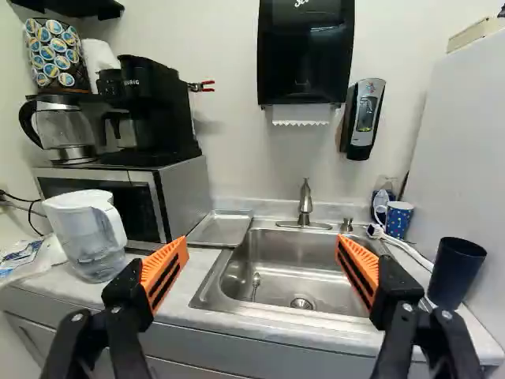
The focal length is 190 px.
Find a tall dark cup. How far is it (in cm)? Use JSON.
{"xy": [454, 273], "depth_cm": 42.9}
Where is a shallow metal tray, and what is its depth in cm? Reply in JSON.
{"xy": [222, 230], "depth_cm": 83.7}
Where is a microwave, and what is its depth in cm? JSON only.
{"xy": [184, 197], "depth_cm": 73.2}
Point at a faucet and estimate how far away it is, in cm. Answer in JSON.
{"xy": [306, 207], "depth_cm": 63.0}
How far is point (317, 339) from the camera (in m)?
0.42
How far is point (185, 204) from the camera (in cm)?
74.7
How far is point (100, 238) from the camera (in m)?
0.52
